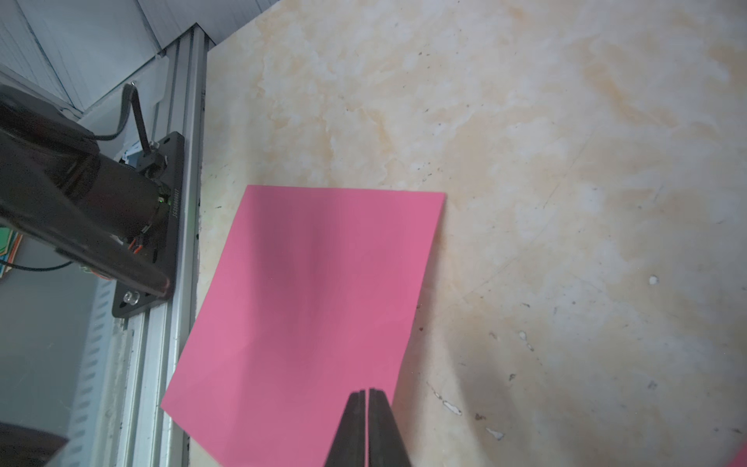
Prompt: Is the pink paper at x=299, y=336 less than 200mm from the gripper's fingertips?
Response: yep

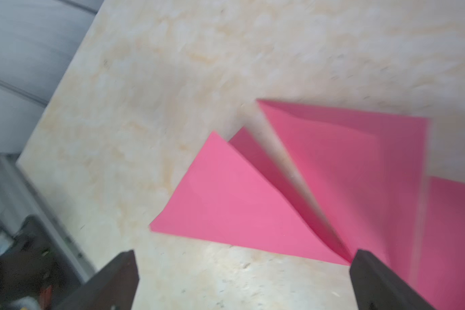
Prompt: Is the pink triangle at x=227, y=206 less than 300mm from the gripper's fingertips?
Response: yep

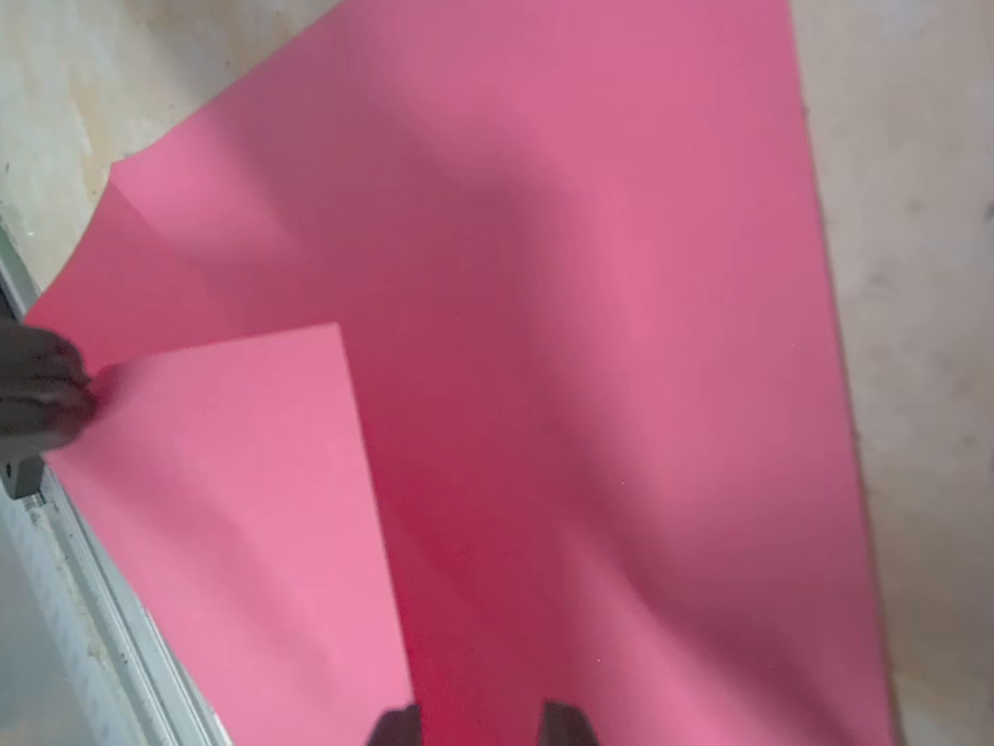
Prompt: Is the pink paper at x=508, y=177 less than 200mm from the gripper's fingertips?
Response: yep

